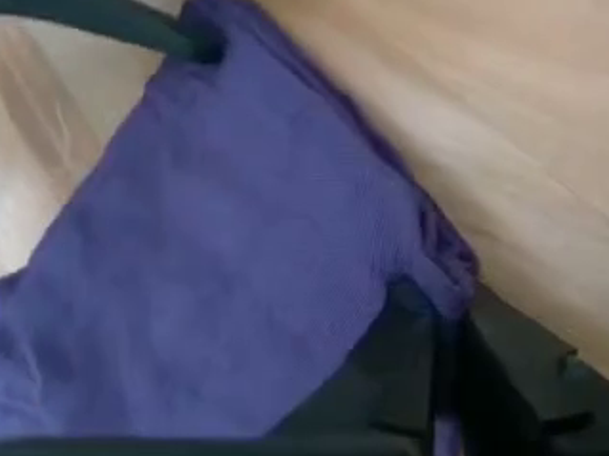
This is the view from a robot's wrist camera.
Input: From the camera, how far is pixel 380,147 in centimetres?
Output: Depth: 12.2 cm.
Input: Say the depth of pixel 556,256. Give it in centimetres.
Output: I'd say 9.9 cm.
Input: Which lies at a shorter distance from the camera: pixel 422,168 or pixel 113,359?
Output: That's pixel 422,168.
